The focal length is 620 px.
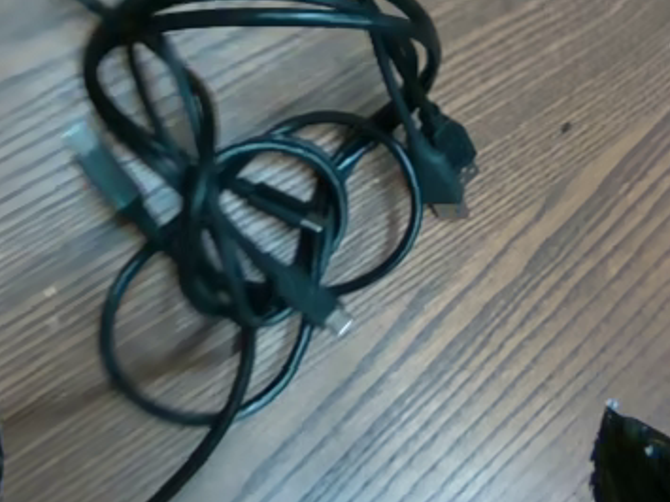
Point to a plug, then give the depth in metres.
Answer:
(442,174), 0.224 metres

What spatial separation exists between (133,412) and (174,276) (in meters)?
0.051

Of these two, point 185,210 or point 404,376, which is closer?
point 185,210

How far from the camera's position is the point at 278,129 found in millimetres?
228

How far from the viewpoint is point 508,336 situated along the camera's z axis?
261 millimetres

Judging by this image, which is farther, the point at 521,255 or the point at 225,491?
the point at 521,255

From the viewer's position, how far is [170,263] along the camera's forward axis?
224 millimetres

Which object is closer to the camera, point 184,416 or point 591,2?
point 184,416

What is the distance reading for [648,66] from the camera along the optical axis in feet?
0.917

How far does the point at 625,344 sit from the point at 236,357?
171 millimetres

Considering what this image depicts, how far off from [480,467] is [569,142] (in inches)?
5.61

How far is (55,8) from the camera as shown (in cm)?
21.3

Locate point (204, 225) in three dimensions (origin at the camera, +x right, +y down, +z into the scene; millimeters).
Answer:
(-44, -9, 205)

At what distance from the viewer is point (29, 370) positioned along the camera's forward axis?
212mm

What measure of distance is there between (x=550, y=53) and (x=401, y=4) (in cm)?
12.0

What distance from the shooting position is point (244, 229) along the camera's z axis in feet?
0.760

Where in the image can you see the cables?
(251, 270)

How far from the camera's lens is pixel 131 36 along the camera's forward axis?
0.552ft

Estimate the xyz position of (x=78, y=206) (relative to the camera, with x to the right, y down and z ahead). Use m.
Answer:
(-0.092, -0.016, 0.216)
